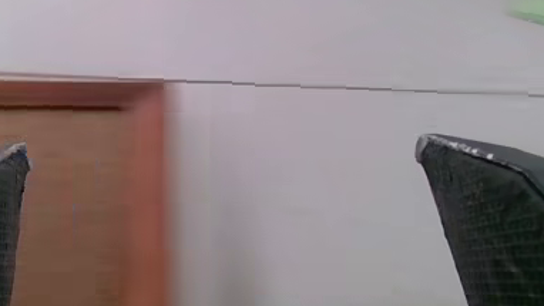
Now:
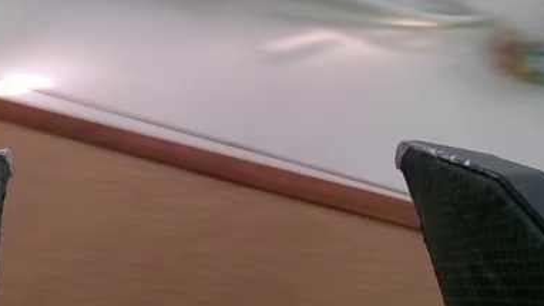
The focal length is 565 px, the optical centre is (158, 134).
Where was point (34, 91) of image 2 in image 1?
out of view
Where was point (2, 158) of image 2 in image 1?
on the gripper
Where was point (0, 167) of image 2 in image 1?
on the gripper
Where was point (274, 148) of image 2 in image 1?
out of view
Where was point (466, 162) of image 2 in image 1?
on the gripper
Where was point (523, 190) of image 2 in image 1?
on the gripper
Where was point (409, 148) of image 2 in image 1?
on the gripper
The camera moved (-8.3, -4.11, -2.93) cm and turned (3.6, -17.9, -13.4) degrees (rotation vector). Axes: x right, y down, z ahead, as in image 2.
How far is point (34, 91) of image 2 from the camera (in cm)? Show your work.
Match in image 1: out of view, so can't triangulate
Depth by eye ≈ 38.5 cm
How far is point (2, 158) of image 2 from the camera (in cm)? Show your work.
Match in image 1: it moves with the camera, so can't triangulate
Depth by eye ≈ 9.9 cm
